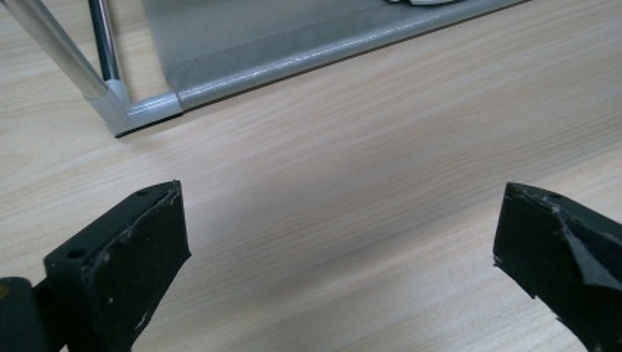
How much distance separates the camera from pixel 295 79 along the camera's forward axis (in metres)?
0.176

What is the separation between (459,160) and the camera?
158mm

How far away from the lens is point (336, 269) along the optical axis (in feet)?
0.450

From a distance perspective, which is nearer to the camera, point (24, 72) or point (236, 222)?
point (236, 222)

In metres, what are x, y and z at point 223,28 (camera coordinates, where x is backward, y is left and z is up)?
(-0.187, 0.052, 0.087)

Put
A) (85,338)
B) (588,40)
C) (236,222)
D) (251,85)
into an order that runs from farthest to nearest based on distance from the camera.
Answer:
(588,40)
(251,85)
(236,222)
(85,338)

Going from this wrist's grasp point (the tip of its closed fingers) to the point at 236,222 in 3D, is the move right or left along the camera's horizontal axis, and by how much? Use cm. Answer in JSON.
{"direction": "left", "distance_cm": 4.3}

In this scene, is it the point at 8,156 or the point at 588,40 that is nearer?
the point at 8,156

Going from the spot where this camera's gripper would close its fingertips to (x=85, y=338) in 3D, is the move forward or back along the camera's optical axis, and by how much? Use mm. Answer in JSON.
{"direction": "back", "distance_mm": 53}

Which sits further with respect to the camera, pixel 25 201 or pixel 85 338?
pixel 25 201

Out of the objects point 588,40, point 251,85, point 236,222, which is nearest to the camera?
point 236,222

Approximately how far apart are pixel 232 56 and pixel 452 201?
5.41 inches

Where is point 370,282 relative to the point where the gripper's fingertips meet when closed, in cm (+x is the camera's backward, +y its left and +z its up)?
(-2.2, -1.6, -3.8)

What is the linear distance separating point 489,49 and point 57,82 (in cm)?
24.6

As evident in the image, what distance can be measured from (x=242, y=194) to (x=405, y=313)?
88mm

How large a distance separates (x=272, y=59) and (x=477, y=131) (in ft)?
0.378

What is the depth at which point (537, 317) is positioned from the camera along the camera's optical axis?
13.1 cm

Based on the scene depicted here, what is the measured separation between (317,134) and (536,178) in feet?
0.360

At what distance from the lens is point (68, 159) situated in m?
0.156

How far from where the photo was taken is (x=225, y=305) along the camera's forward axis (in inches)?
5.15

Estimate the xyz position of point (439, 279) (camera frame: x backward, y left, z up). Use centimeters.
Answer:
(-13.6, -5.5, -4.4)

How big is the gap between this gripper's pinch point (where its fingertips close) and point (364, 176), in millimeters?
44

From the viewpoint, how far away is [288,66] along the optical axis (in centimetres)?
17.2

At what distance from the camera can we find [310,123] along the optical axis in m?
0.165

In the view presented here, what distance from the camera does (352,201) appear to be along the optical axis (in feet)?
0.490

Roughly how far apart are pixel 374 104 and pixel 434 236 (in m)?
0.074

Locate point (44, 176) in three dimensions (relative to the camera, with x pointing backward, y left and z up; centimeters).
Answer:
(-15.2, 12.8, 0.0)
